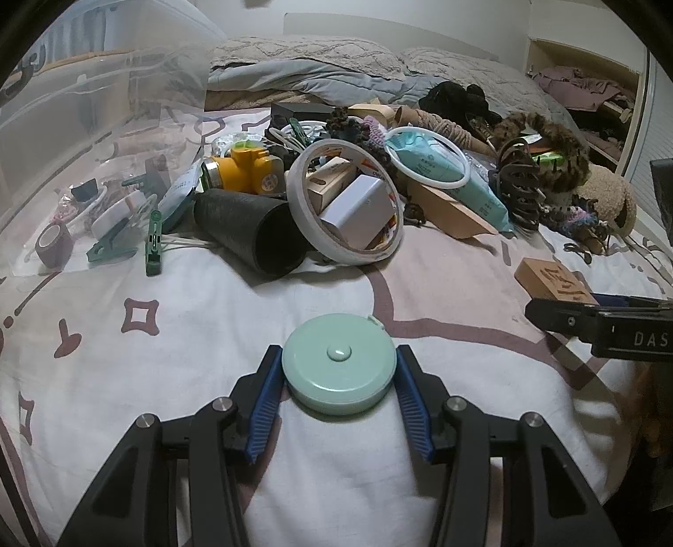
What depth does the camera see point (239, 463) at?
Point (239, 463) lies at roughly 62 millimetres from the camera.
How do point (347, 348) and point (175, 457) compare, which is closer to the camera?
Between point (347, 348) and point (175, 457), the one closer to the camera is point (175, 457).
How far is point (272, 208) from me, looking through this camera?
Point (272, 208) has a depth from the camera of 141 millimetres.
